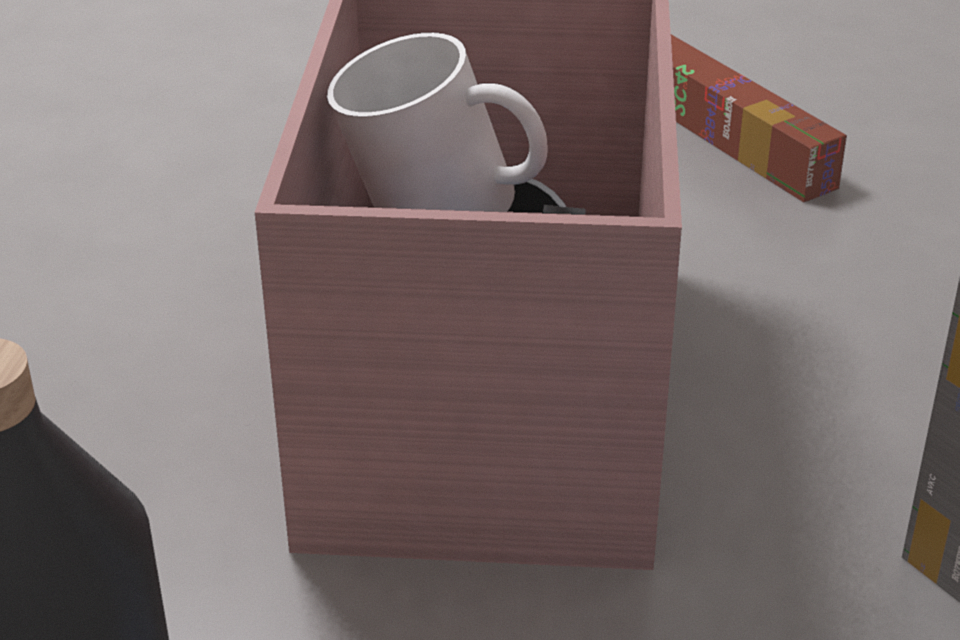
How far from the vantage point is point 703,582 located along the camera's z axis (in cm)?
85.8

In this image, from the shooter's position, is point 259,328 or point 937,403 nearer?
point 937,403

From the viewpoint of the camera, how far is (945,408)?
2.633 feet

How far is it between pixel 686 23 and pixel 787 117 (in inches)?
10.62

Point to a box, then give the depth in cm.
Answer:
(755, 125), 119.0 cm

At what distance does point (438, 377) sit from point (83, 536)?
11.81 inches

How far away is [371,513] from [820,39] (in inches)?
28.95

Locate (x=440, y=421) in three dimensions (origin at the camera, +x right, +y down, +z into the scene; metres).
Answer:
(-0.020, 0.052, 0.815)

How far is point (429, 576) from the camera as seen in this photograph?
862 millimetres

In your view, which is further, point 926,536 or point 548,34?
point 548,34

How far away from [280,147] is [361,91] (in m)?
0.118

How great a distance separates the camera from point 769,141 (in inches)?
46.56

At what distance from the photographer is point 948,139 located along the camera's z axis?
49.22 inches

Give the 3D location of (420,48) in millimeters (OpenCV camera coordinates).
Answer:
(-34, -153, 899)

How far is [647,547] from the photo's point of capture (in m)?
0.856

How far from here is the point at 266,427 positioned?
38.01 inches

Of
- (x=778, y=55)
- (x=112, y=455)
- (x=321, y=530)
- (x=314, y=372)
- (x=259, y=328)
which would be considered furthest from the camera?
(x=778, y=55)

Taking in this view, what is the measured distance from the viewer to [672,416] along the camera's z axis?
973 millimetres
